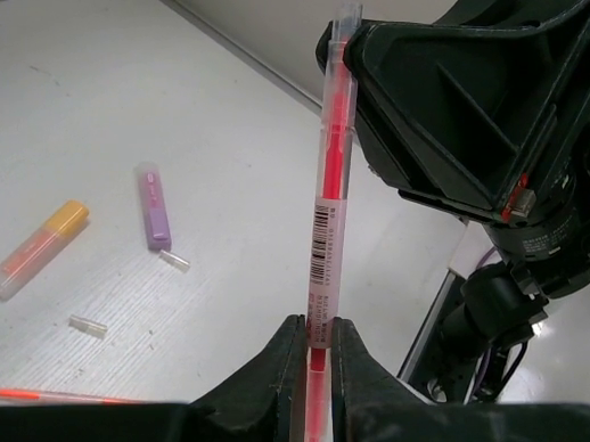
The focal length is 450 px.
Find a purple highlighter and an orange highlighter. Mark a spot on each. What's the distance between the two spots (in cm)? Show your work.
Purple highlighter: pixel (153, 206), depth ≈ 49.4 cm
Orange highlighter: pixel (35, 250), depth ≈ 41.9 cm
Offset in the image plane ≈ 9.7 cm
Depth offset = 49.4 - 41.9 = 7.5 cm
Straight-line distance = √(offset in the image plane² + depth offset²) = √(9.7² + 7.5²) = 12.3 cm
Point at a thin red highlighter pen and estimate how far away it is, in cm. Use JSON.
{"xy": [328, 203], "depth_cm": 13.9}
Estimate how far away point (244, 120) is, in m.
0.640
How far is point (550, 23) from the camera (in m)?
0.165
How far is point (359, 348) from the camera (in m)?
0.112
